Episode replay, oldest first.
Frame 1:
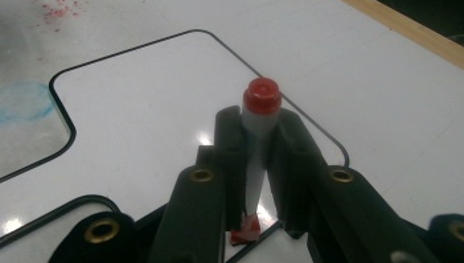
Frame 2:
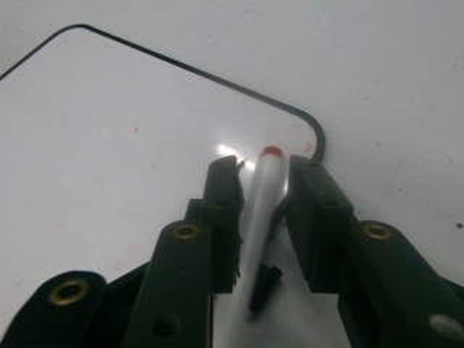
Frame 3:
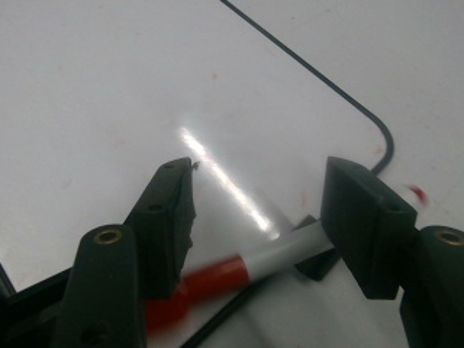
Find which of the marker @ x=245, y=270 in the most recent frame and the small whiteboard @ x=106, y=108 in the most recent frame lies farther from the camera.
That's the small whiteboard.

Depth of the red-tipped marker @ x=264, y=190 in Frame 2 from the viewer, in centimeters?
I'd say 11.4 centimeters.

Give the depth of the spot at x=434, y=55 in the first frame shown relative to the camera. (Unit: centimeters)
33.3 centimeters, roughly.

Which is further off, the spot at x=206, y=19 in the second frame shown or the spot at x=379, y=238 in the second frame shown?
the spot at x=206, y=19 in the second frame shown

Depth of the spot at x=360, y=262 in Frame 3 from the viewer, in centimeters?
The camera is 7.8 centimeters from the spot at x=360, y=262 in Frame 3.

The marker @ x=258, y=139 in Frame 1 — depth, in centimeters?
The depth is 9.2 centimeters.

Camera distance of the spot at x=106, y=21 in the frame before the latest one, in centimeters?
Close to 22.2 centimeters.

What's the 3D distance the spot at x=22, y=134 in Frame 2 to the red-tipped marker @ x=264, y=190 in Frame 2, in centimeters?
About 14.6 centimeters apart.

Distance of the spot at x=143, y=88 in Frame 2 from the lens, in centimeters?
About 17.6 centimeters from the camera.

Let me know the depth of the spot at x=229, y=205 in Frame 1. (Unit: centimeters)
I'd estimate 7.9 centimeters.

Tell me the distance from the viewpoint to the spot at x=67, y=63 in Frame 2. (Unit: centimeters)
It's about 20.2 centimeters away.

